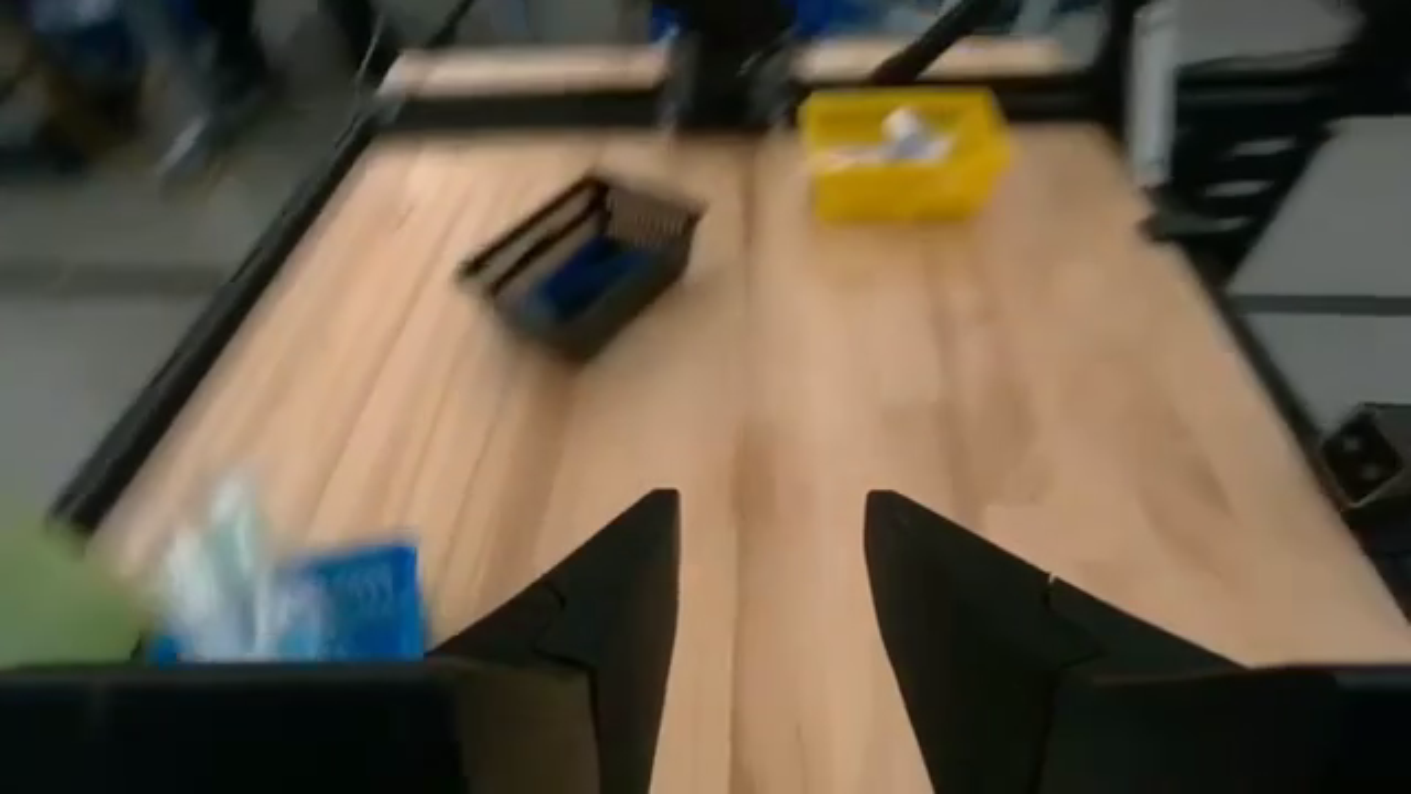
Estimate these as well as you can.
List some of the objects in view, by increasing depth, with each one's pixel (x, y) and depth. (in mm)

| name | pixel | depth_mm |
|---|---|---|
| white item | [223, 596] | 320 |
| blue item | [371, 594] | 343 |
| black plastic basket | [576, 272] | 549 |
| blue item | [591, 272] | 553 |
| white item | [909, 135] | 600 |
| white item | [1154, 67] | 605 |
| white item | [867, 155] | 628 |
| yellow plastic bin | [832, 122] | 631 |

